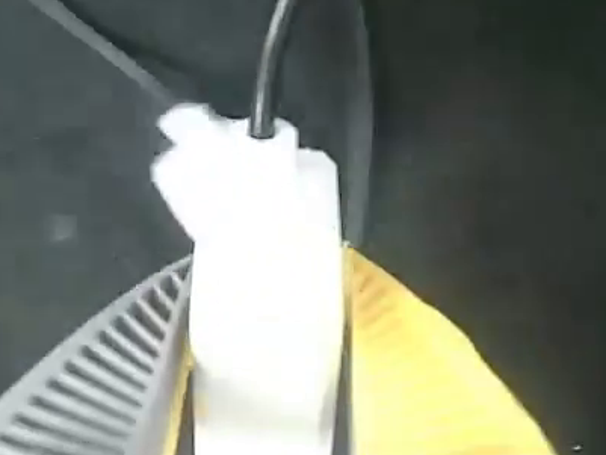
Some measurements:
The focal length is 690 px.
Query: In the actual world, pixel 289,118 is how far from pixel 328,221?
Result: ~6.7 cm
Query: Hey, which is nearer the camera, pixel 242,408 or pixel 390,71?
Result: pixel 242,408
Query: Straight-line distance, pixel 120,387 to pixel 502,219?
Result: ~12.2 cm
